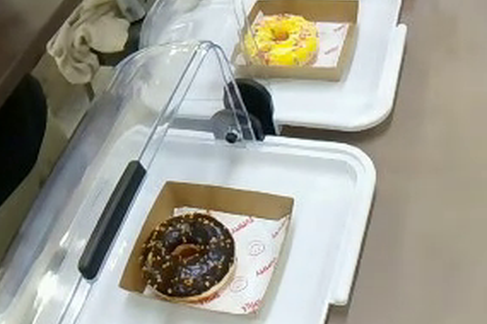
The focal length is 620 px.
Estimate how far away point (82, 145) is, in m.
0.48
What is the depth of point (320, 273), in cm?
57.1
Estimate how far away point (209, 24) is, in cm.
55.4
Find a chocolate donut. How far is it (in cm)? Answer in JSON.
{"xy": [188, 254], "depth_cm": 58.8}
